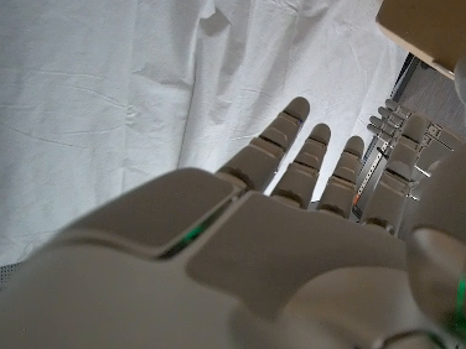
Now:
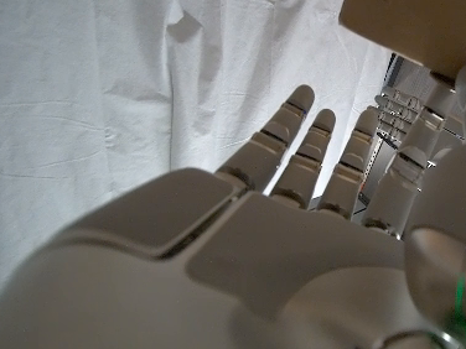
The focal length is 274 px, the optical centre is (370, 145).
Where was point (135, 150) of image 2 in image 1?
[152, 130]
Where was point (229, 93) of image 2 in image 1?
[246, 88]
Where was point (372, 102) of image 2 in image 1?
[376, 113]
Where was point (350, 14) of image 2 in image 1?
[386, 13]
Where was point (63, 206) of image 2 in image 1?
[78, 174]
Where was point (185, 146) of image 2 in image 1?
[199, 133]
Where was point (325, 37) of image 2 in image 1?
[340, 48]
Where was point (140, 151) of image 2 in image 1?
[156, 132]
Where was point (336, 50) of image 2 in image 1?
[349, 61]
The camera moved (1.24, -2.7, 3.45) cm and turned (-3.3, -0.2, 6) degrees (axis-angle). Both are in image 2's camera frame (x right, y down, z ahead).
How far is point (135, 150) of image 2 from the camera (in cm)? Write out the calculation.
Match in image 1: (152, 130)
Lens distortion: small
Corrected for the turn = (152, 130) rotated by (3.3, 0.2, -6) degrees = (152, 137)
Shift in x = 152 − 135 = 17 px
Pixels from centre = 152 − 370 = -218 px
Depth = (focal length × move right − pixels from centre × move ahead) ÷ shift = (274 × 1.24 − (-218) × 3.45) ÷ 17 = (339.76 − (-752.1)) ÷ 17 = 1091.86 ÷ 17 = 64.2 cm
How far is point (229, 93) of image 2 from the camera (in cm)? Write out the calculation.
Match in image 1: (246, 88)
Lens distortion: small, but non-square pixels can throw off triangulation
Depth ≈ 75.8 cm
